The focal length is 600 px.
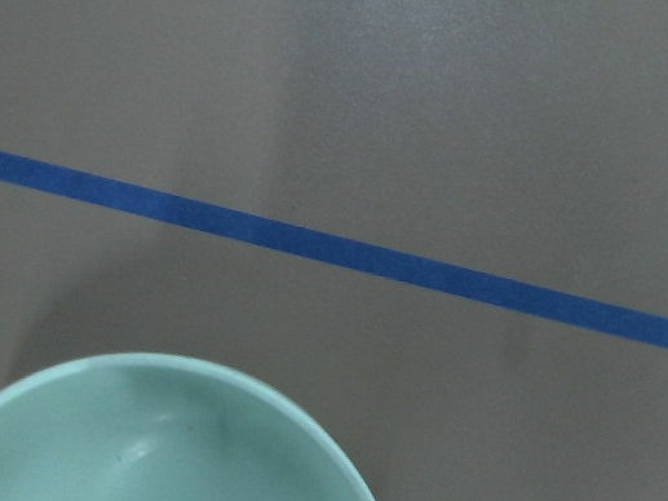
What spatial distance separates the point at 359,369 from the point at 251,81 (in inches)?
4.19

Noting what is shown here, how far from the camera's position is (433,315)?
20.5cm

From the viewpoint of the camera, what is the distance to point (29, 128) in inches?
8.09

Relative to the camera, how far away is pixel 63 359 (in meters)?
0.21

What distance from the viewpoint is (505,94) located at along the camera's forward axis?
0.21 metres

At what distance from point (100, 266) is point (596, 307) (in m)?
0.17

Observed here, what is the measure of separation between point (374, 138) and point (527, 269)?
6.9 cm

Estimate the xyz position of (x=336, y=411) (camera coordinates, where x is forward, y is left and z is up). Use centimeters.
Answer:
(20.5, -0.1, -5.5)

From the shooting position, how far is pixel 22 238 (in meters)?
0.20

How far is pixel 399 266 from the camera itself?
20.5 centimetres

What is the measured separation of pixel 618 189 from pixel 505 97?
50mm

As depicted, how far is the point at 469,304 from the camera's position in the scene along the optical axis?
0.674 ft

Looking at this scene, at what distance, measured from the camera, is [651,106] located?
20.6 centimetres

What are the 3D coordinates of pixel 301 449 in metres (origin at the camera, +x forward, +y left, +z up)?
(0.165, 0.009, -0.055)

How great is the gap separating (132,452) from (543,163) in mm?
168

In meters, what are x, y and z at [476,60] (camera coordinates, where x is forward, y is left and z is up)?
(0.206, -0.049, 0.066)

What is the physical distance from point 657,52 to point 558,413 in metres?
0.13

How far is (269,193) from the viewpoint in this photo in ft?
0.67
